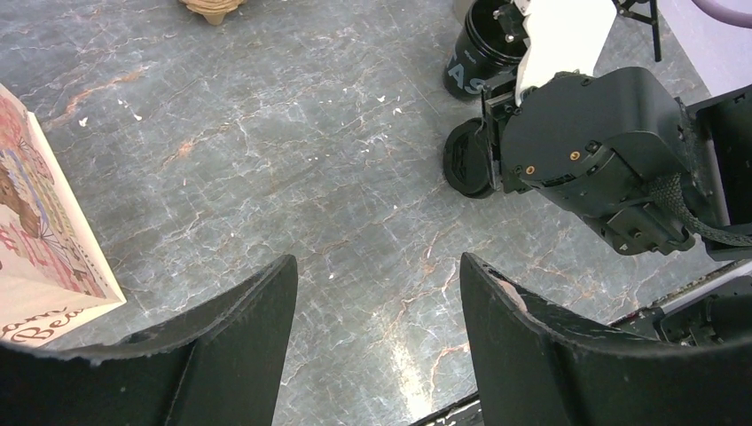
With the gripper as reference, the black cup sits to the right.
